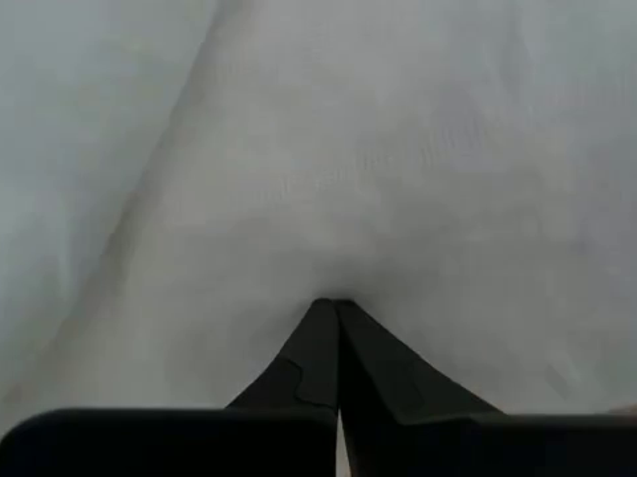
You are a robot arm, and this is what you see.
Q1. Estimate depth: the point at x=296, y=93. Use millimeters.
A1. 101 millimeters

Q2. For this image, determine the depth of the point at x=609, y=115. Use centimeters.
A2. 9.7 centimeters

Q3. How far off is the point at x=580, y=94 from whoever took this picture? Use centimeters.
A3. 9.7 centimeters

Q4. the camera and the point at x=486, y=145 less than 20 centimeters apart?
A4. yep

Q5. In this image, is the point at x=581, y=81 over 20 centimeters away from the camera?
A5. nope

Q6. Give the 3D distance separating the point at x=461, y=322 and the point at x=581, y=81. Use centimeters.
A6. 6.0 centimeters

